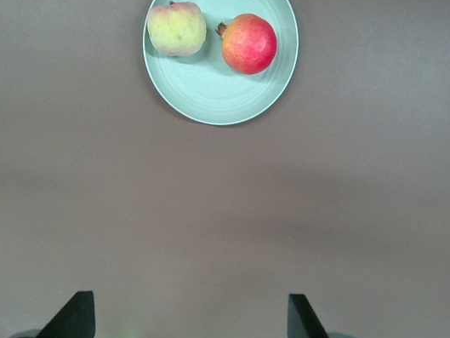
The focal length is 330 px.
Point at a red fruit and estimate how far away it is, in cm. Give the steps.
Pixel: (250, 42)
Edges: (238, 15), (257, 71)
Span in the image = √((257 - 238)² + (71 - 15)²) = 59 px
Real span ≈ 7.7 cm
Distance = focal length · real span / span in the image = 330 · 7.7 / 59 = 43.1 cm
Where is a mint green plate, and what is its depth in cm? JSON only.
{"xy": [197, 83], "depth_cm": 50.9}
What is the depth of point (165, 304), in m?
0.638
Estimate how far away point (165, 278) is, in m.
0.620
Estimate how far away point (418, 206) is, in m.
0.590
